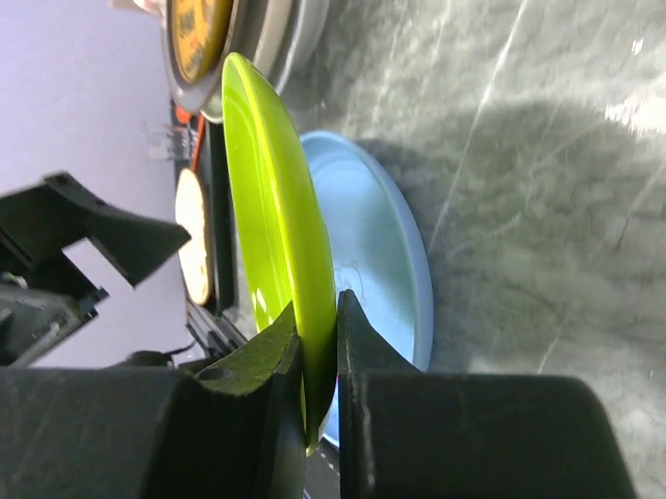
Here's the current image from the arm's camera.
Could you estimate how far pixel (639, 87) is from the camera? I need it in inches. Roughly is fine. Digits only.
5
camera to pixel (385, 77) distance pls
I need it in inches. Roughly is fine. Digits only.
9
Pixel (565, 285) is how far from the camera? I need it in inches. Roughly is fine. Digits only.
6
How far into the scene is pixel (309, 115), counting from the camera? I need it in inches. Roughly is fine. Digits only.
12
i need the depth for pixel (92, 347)
I need it in inches. Roughly is fine. Digits only.
29
I'm trying to tell which is farther from the camera, pixel (471, 285) or pixel (372, 135).
pixel (372, 135)
